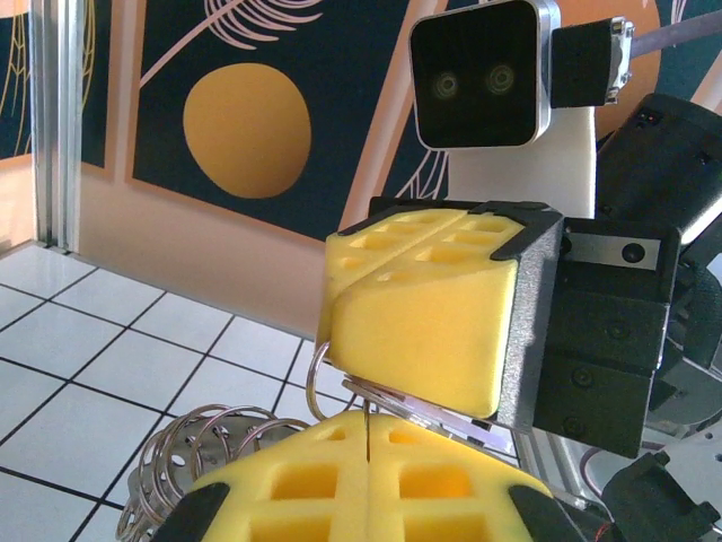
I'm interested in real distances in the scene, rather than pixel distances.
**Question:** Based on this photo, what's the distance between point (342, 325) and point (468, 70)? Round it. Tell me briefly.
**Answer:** Best guess: 10 centimetres.

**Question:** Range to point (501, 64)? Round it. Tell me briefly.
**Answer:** Roughly 13 centimetres.

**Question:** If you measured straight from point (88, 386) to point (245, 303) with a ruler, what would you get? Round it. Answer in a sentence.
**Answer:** I get 29 centimetres.

